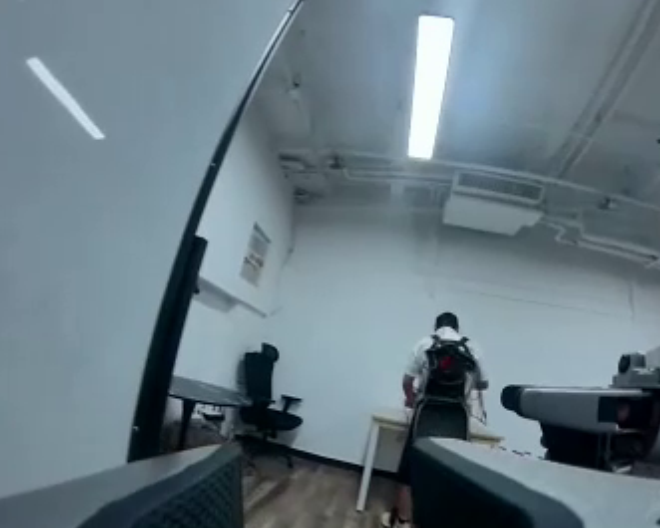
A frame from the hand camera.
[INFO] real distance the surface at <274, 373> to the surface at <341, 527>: 2.04 meters.
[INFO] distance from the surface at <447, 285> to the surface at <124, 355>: 3.62 meters.
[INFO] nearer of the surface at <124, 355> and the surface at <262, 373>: The surface at <124, 355>.
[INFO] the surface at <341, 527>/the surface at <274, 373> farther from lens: The surface at <274, 373>.
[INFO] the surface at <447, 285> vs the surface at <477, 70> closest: The surface at <477, 70>.
